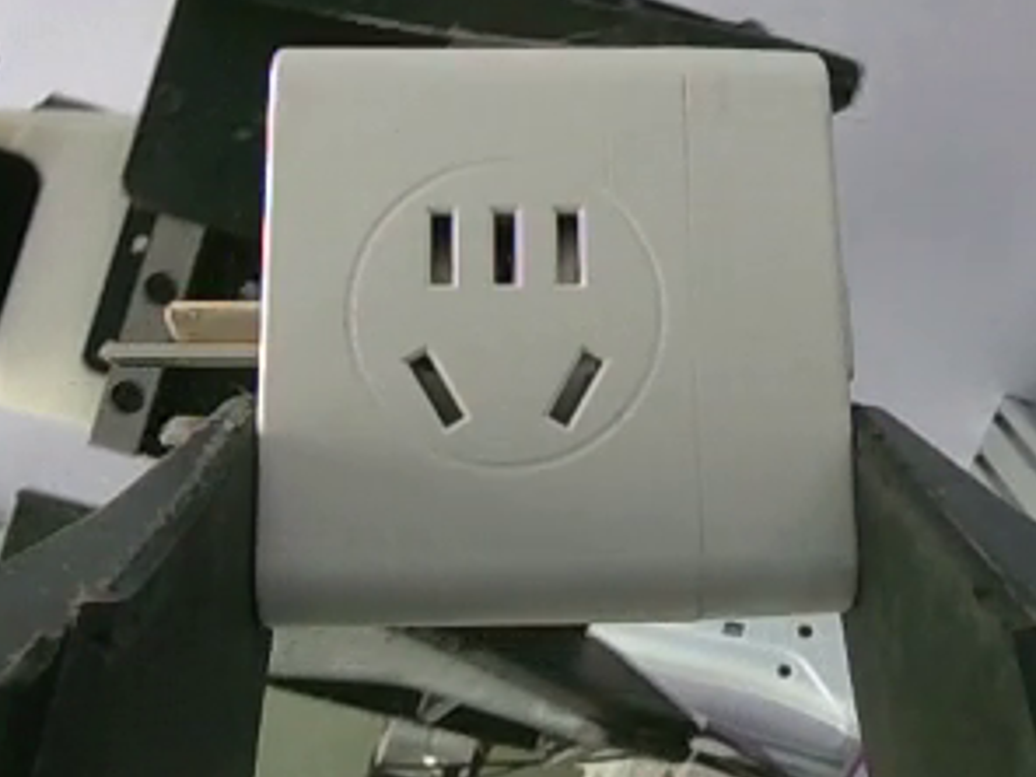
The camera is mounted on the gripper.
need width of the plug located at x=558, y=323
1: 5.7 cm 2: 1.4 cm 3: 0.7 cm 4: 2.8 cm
1: 5.7 cm
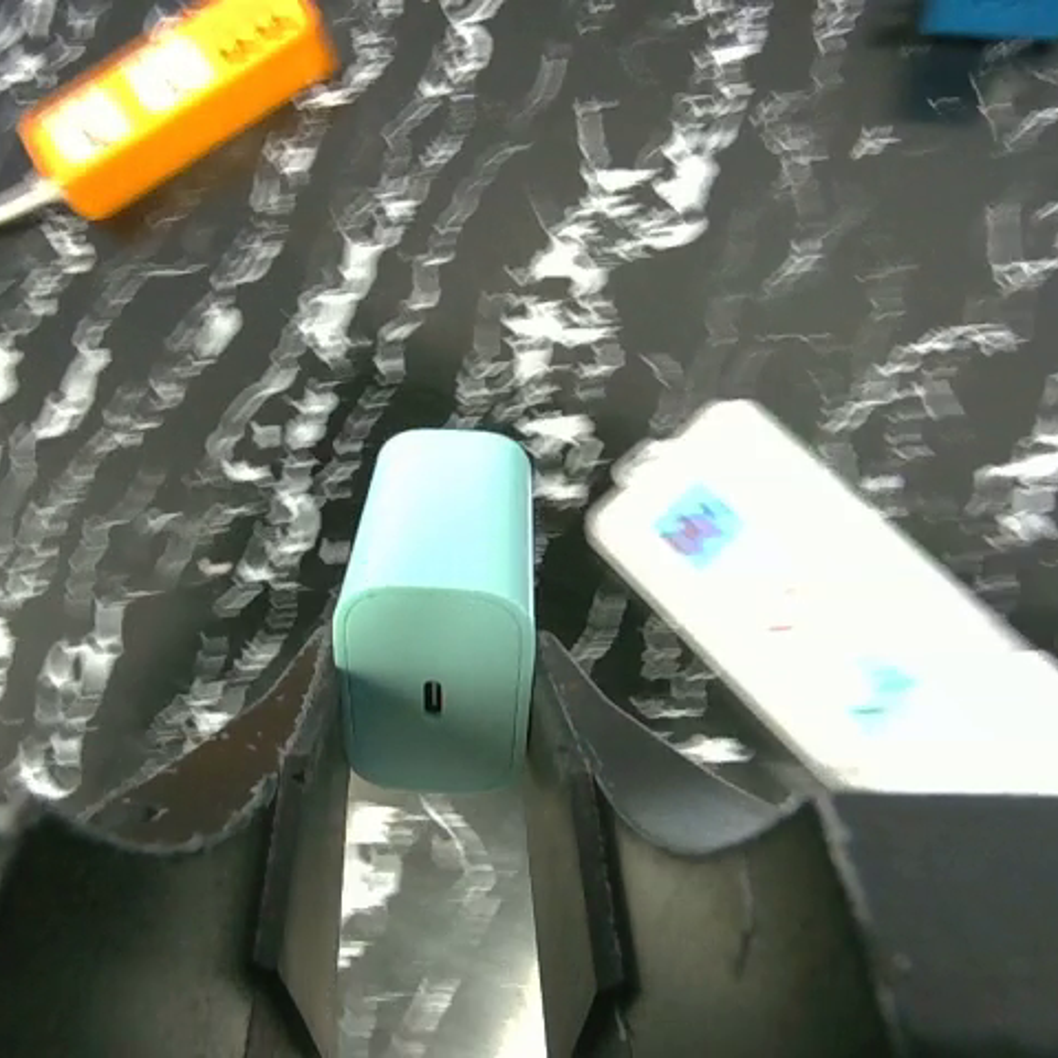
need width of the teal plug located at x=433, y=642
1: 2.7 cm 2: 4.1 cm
1: 2.7 cm
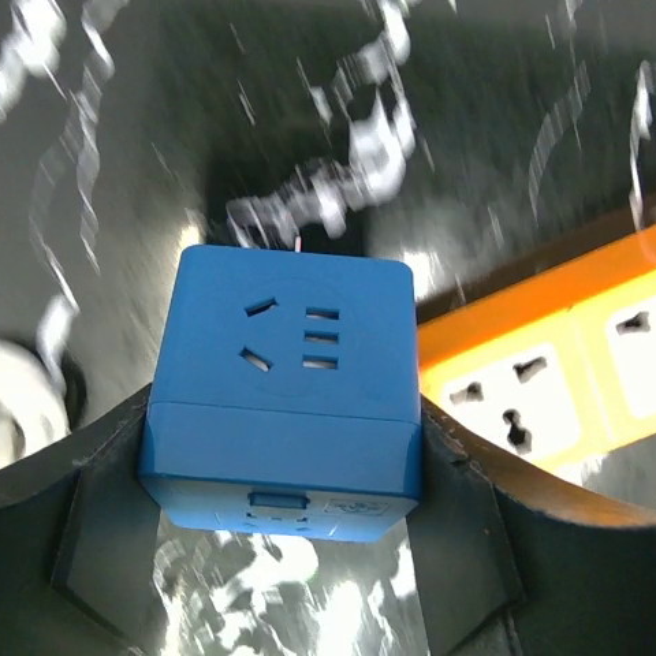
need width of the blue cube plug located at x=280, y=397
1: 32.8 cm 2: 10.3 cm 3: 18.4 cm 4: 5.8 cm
4: 5.8 cm
